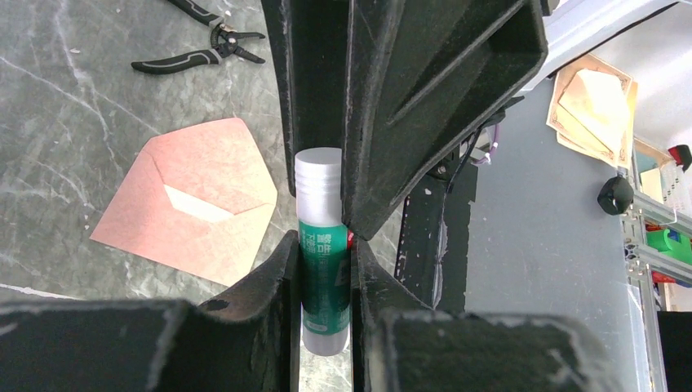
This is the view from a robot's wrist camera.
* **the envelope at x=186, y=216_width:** 164 mm
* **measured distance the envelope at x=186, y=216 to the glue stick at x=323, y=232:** 332 mm
